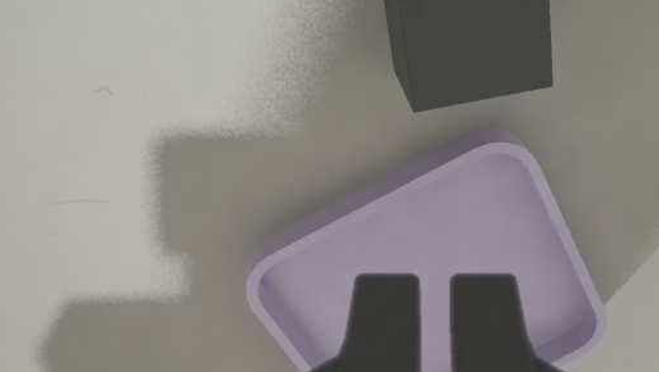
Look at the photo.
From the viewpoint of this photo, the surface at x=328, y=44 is 8.3 inches away.
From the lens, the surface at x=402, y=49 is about 6.9 inches away.
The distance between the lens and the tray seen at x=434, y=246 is 9.7 inches.
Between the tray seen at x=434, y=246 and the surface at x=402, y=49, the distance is 3.8 inches.
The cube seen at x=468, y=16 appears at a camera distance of 6.6 inches.
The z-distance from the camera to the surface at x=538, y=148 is 9.1 inches.
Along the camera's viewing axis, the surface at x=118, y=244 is 9.5 inches out.
